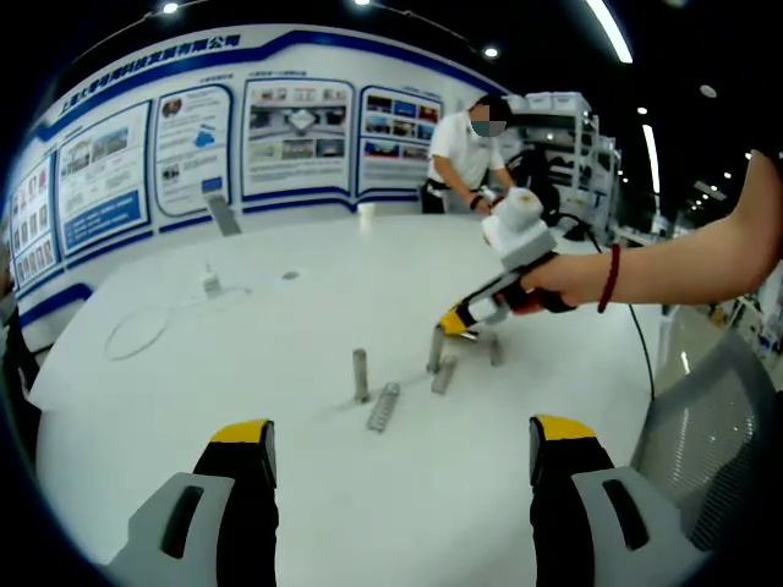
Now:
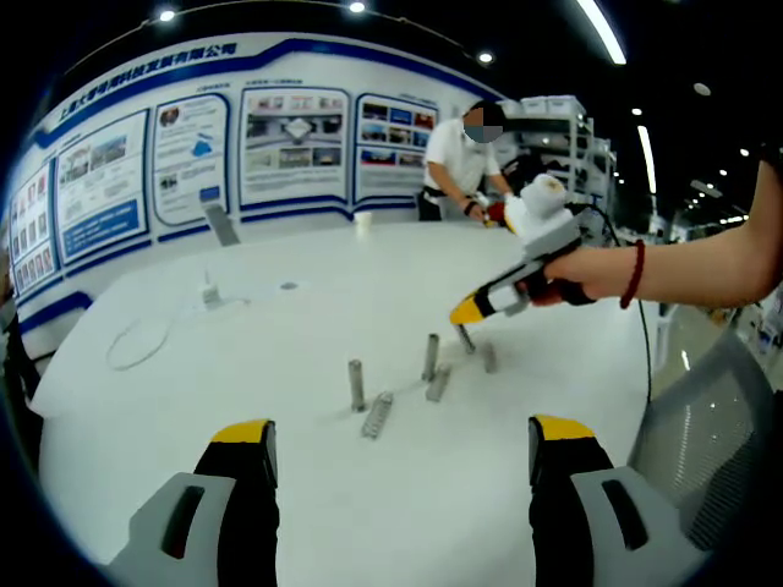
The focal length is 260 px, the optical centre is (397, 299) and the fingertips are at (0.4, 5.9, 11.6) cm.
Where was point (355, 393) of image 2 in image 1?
[359, 383]
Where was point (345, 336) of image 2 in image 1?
[347, 329]
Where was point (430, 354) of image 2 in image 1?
[435, 345]
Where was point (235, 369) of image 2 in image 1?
[235, 361]
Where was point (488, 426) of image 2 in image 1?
[491, 421]
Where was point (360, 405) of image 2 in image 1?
[364, 396]
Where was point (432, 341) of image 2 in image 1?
[437, 332]
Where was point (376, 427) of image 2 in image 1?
[382, 420]
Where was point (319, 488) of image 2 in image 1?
[322, 484]
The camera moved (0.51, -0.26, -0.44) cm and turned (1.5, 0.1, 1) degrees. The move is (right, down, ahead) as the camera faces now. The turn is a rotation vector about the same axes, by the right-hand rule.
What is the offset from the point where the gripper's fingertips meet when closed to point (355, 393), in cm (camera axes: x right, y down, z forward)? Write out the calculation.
In image 1: (359, 383)
Lens distortion: small
Corrected for the turn = (359, 383) rotated by (-1.5, -0.1, -1) degrees = (360, 391)
Shift in x = 360 - 355 = 5 px, too small to triangulate
Depth ~ 22.8 cm
Right of the camera ~ -3.9 cm
Down from the camera ~ 8.7 cm
Offset = (right, down, depth) - fingertips = (-3.9, 8.7, 22.8) - (0.4, 5.9, 11.6) = (-4.3, 2.8, 11.2) cm
Between the fingers? no
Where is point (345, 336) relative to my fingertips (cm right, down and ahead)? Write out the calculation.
In image 1: (347, 329)
Lens distortion: small
Corrected for the turn = (347, 329) rotated by (-1.5, -0.1, -1) degrees = (347, 337)
Shift in x = 347 - 345 = 2 px, too small to triangulate
Depth ~ 35.8 cm
Right of the camera ~ -7.3 cm
Down from the camera ~ 5.2 cm
Offset = (right, down, depth) - fingertips = (-7.3, 5.2, 35.8) - (0.4, 5.9, 11.6) = (-7.7, -0.7, 24.2) cm
Between the fingers? no
